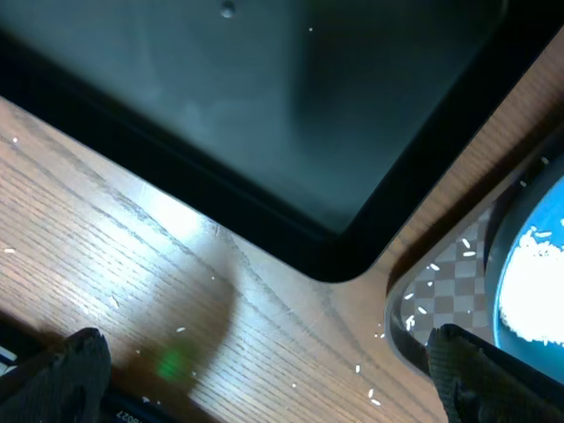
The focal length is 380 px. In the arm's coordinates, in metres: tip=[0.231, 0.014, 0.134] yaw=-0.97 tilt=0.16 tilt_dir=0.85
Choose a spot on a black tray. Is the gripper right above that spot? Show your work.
Black tray: at (294, 111)
Where the gripper would land: (273, 197)
Error right in the image ~ 0.011 m
Error up in the image ~ 0.052 m
Image right, in the arm's axes = (cos(yaw), sin(yaw)) = (cos(-0.97), sin(-0.97)) = (0.565, -0.825)
Image up, in the arm's axes = (-sin(yaw), cos(yaw)) = (0.825, 0.565)
Move = error right * image right + error up * image up = 0.011 * (0.565, -0.825) + 0.052 * (0.825, 0.565) = (0.049, 0.020) m
Goal = tip + move = (0.231, 0.014) + (0.049, 0.020) = (0.280, 0.034) m
Distance to move = sqrt(0.049**2 + 0.020**2) = 0.053 m
Lined up (within 0.02 m)? 0.053 >= 0.02, so no
